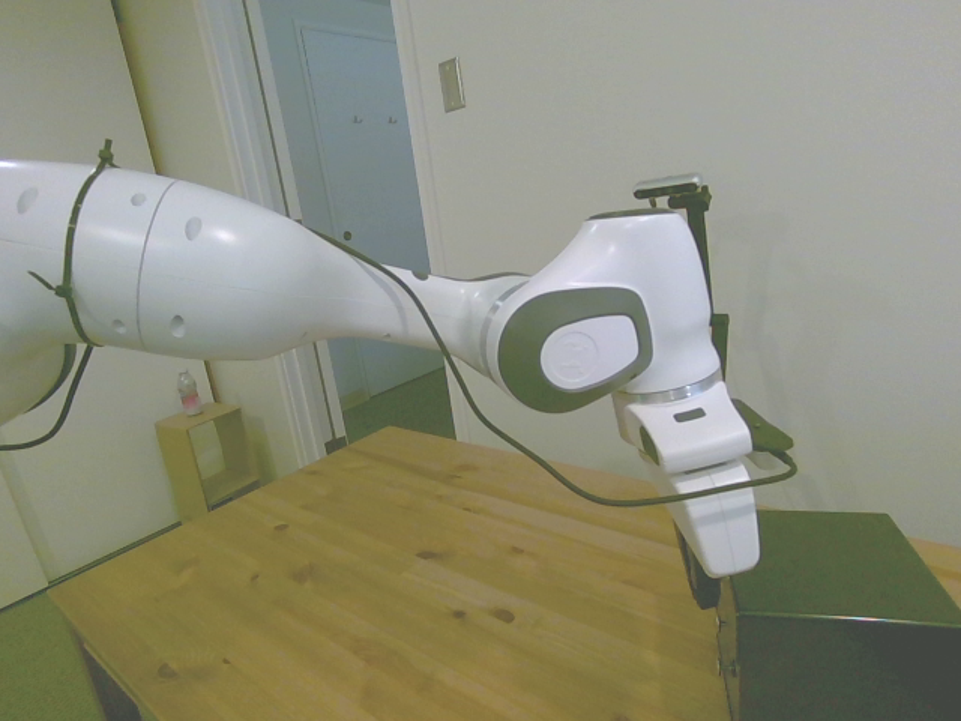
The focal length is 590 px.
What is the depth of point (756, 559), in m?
0.40
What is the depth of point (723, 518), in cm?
39.4
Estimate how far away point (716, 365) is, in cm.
44.0
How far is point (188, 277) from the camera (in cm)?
33.6
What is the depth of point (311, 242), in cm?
39.6
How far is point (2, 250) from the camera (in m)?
0.31
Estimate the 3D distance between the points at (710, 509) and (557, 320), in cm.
16.2
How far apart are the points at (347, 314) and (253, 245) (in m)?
0.12
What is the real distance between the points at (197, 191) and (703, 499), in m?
0.38
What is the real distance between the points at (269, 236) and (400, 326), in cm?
15.1
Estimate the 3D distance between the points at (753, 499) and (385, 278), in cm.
31.4
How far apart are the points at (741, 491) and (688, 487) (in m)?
0.03
